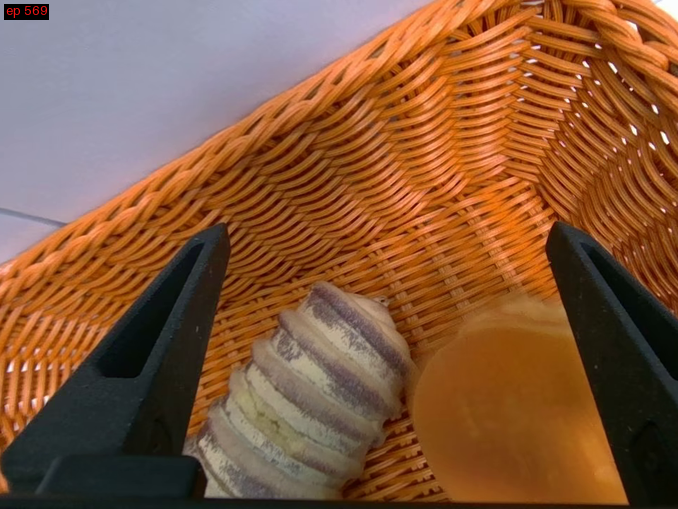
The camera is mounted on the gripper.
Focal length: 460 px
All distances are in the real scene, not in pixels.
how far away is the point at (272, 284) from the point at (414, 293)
About 7.2 centimetres, straight-line.
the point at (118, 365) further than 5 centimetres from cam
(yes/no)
yes
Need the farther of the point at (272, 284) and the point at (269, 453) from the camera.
The point at (272, 284), it's more distant.
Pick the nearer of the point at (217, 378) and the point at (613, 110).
Closer: the point at (613, 110)
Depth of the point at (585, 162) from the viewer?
About 18.1 centimetres.
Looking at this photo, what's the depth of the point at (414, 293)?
I'd estimate 21.5 centimetres.
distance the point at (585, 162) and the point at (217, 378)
Looks like 19.6 centimetres.
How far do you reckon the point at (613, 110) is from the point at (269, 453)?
Just about 17.8 centimetres.
